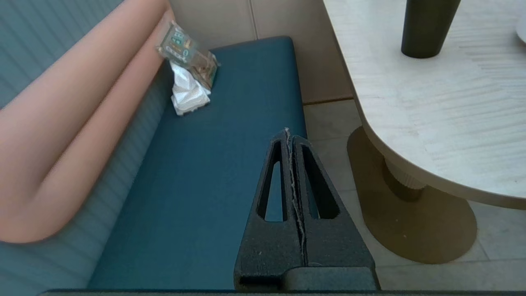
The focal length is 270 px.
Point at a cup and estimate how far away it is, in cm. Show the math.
Location: (427, 26)
Edge pixels: (404, 24), (448, 30)
Size in the image = √((448 − 404)² + (30 − 24)²) = 44 px
Actual size ≈ 6.6 cm
Distance = focal length × actual size / size in the image = 270 × 6.6 / 44 = 40.5 cm
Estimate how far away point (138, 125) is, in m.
0.890
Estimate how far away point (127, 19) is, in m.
0.822
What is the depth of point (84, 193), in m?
0.569
